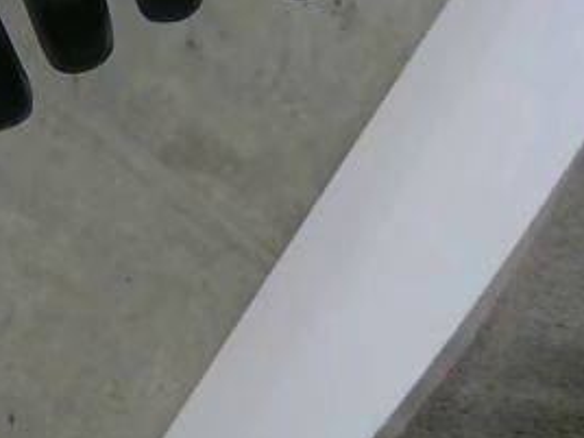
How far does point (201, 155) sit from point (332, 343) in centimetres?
27.2

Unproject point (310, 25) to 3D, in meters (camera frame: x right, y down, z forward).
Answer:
(0.016, -0.158, 0.726)

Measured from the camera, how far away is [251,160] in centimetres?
69.3

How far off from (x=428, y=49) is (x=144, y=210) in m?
0.266

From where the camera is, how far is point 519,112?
0.440 meters

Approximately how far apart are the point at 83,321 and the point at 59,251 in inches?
2.11

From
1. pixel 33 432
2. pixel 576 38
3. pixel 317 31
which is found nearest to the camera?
pixel 576 38

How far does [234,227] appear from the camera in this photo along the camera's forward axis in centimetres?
68.1

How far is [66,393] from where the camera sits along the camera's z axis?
620mm

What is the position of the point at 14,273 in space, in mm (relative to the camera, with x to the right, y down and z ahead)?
(-198, 40, 618)

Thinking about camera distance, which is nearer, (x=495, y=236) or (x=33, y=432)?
(x=495, y=236)

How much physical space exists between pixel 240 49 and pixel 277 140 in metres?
0.077

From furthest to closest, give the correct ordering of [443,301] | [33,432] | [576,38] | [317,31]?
[317,31]
[33,432]
[576,38]
[443,301]

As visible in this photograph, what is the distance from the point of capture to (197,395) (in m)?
0.631

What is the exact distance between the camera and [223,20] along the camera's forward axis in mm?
699

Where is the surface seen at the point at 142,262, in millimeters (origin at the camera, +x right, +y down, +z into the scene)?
(-112, 34, 652)

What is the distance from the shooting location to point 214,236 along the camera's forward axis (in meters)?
0.674

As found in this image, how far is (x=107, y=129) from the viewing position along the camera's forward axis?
25.80 inches

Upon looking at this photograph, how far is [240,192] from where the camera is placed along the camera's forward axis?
0.686 m

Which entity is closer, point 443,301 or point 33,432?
point 443,301

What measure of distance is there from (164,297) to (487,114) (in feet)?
0.964

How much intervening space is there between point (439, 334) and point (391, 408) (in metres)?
0.037

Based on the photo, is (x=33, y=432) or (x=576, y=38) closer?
(x=576, y=38)
